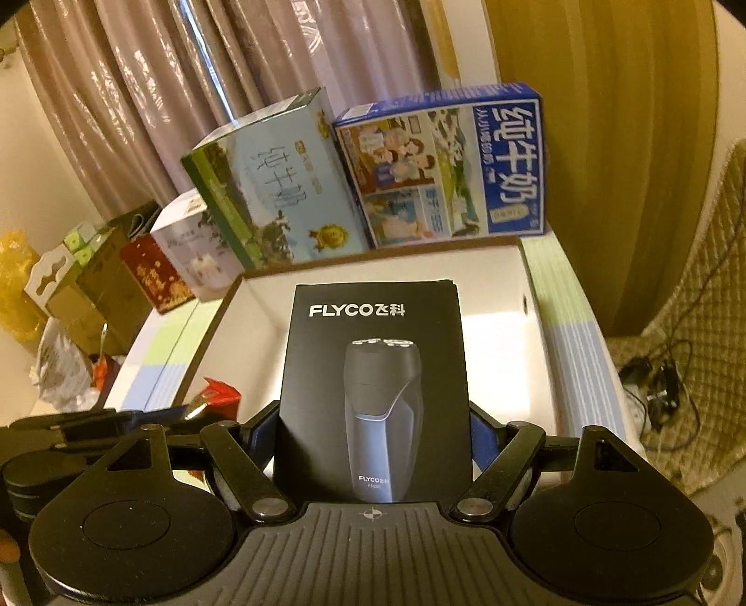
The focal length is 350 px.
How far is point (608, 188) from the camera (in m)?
0.513
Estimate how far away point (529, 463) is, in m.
0.072
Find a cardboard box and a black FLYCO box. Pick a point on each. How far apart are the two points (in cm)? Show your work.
Cardboard box: at (441, 165), depth ≈ 44.0 cm
Black FLYCO box: at (374, 402), depth ≈ 12.1 cm
Gap across the image ≈ 26.3 cm
Depth gap = 44.0 − 12.1 = 31.9 cm
Distance = √(gap across the image² + depth gap²) = √(26.3² + 31.9²) = 41.3 cm
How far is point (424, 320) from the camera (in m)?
0.138
